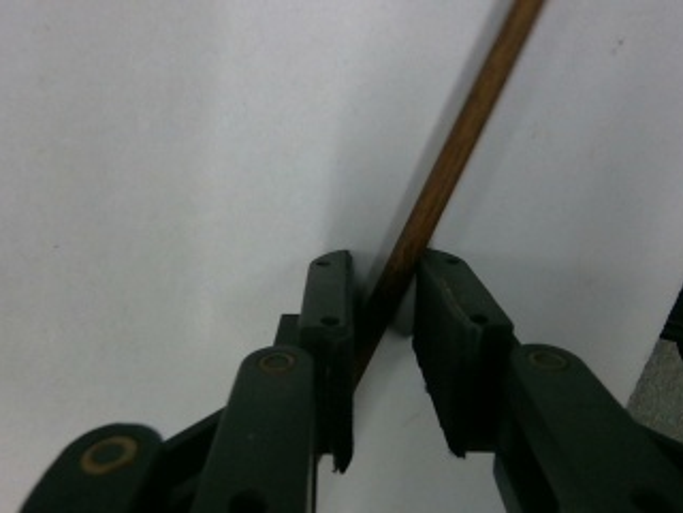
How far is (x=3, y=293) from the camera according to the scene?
0.11 m

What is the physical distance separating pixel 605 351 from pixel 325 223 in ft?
0.25

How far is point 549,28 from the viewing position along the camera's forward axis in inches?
3.55

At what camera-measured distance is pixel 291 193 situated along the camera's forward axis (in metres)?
0.10

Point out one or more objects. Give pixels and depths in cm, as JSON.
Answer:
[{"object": "brown chopstick", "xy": [449, 150], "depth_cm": 9.7}]

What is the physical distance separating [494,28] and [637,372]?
9.1 centimetres

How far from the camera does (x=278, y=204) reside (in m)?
0.10

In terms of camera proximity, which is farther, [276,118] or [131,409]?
[131,409]

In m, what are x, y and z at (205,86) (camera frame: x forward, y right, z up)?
(0.094, -0.028, 0.034)

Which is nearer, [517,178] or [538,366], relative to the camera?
[538,366]

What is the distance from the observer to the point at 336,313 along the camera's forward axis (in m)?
0.07

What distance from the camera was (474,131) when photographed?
9.6 centimetres

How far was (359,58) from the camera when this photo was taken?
0.09 m

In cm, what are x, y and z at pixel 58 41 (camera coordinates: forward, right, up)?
(9.2, -5.6, 4.3)

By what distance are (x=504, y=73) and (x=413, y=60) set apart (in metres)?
0.02

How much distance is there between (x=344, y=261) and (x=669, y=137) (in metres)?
0.07

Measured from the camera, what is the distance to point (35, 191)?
10.1cm

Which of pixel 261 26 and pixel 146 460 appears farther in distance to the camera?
pixel 261 26
